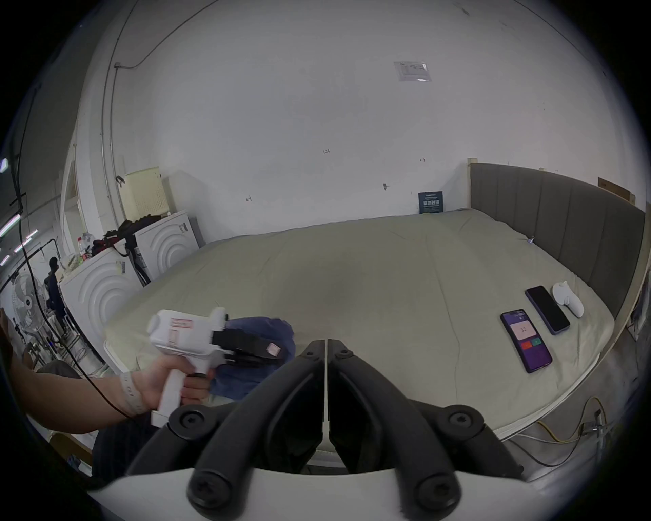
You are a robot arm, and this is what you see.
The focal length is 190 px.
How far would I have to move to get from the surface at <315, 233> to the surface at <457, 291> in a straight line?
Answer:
About 79.8 cm.
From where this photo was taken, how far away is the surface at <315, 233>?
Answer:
About 107.2 cm.
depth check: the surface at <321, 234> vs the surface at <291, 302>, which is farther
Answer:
The surface at <321, 234>.
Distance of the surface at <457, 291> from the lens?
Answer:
About 42.1 cm.
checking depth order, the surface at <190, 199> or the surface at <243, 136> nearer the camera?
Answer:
The surface at <243, 136>.
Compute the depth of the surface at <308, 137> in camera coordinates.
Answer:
About 109.0 cm.
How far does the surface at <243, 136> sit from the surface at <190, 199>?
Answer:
About 79.4 cm.
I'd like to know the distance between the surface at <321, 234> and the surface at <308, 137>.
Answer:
About 67.5 cm.
